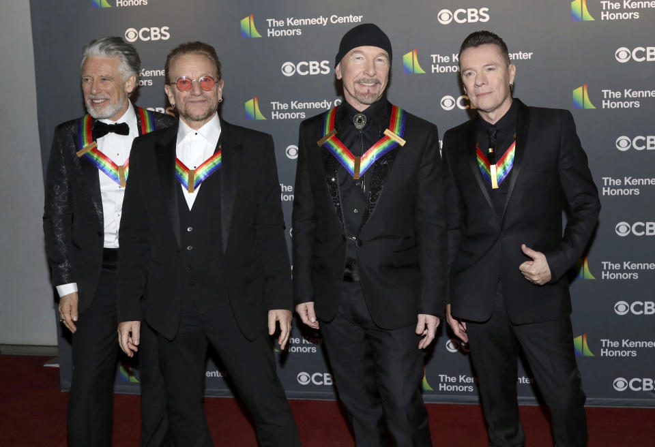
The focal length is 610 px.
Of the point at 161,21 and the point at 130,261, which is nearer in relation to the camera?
the point at 130,261

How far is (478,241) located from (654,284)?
5.65 ft

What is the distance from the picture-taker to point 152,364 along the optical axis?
9.37 feet

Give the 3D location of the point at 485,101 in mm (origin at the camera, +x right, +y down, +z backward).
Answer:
(675, -523, -2621)

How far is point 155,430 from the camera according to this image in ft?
9.82

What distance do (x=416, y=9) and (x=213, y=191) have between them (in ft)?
6.47

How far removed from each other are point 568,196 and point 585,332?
159cm

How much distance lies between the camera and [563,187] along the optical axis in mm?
2637

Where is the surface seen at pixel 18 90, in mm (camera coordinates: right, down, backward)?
(-2488, -1069, -4941)

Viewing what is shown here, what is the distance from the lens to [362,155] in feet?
8.64

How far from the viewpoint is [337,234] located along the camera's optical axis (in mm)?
2648

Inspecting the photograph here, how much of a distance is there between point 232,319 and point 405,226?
2.73 ft

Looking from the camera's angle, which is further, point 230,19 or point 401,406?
point 230,19

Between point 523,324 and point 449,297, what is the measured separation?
0.35m

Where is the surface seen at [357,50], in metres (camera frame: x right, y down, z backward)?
(0.13, -0.74, -2.61)

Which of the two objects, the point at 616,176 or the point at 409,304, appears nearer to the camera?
the point at 409,304

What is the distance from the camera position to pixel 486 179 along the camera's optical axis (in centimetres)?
265

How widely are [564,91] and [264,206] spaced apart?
82.6 inches

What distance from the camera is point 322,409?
3.99 metres

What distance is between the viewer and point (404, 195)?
2611mm

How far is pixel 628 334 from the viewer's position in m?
3.80
